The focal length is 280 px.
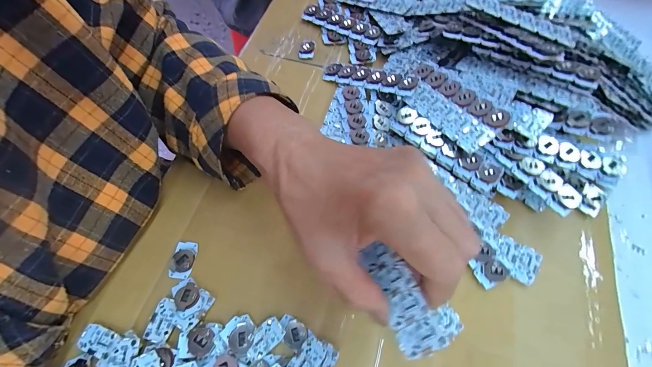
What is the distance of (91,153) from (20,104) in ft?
0.150

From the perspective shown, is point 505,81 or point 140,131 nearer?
point 140,131

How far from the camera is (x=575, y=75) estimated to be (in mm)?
249

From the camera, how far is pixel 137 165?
0.735 ft

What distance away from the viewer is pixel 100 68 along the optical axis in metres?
0.184

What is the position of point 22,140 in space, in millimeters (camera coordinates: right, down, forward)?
(-173, -24, 162)

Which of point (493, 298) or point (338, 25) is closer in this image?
point (493, 298)

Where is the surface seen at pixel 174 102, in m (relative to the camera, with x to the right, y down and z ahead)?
(-0.125, -0.066, 0.234)

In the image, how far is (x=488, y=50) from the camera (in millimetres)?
276

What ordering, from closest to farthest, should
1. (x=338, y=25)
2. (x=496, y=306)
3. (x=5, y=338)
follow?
(x=5, y=338) < (x=496, y=306) < (x=338, y=25)

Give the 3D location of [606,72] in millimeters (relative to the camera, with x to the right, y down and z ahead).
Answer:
(291, -115, 296)

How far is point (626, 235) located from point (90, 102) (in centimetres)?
45.4

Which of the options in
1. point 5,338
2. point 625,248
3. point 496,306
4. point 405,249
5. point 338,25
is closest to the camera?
point 405,249

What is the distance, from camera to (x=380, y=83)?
300 mm

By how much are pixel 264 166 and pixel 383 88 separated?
177 millimetres

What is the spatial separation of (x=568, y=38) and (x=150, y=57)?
385mm

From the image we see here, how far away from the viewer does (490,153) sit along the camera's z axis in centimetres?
25.9

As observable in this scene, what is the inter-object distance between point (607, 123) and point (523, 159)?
0.077 m

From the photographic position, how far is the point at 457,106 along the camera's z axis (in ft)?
0.886

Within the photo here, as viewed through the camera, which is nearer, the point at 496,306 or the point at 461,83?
the point at 496,306

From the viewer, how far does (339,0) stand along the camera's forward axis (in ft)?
1.262

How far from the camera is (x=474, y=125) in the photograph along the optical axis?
0.839 ft

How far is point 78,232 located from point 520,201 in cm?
36.4
